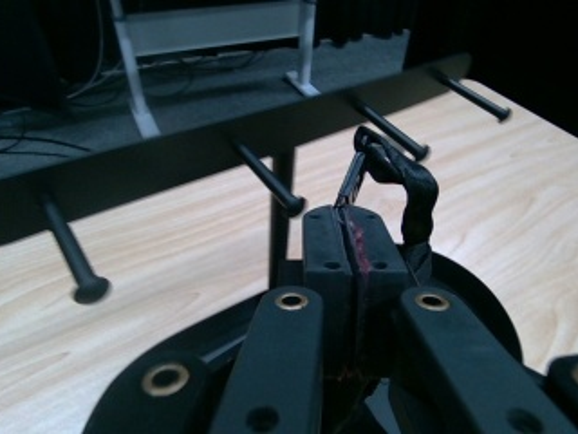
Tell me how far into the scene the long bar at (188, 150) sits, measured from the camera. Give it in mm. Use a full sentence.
In this image, the depth of the long bar at (188, 150) is roughly 139 mm.
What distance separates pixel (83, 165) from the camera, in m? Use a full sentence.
The camera is separated from pixel (83, 165) by 0.119 m.
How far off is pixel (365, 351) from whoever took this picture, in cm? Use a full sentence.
In this image, the depth of pixel (365, 351) is roughly 8.1 cm.
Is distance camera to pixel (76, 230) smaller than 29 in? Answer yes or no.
Yes.
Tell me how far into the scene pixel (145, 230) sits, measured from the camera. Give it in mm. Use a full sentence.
Relative to the camera, pixel (145, 230) sits at a depth of 361 mm.
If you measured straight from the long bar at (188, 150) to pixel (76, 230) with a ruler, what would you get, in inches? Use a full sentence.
The distance of the long bar at (188, 150) from pixel (76, 230) is about 10.6 in.
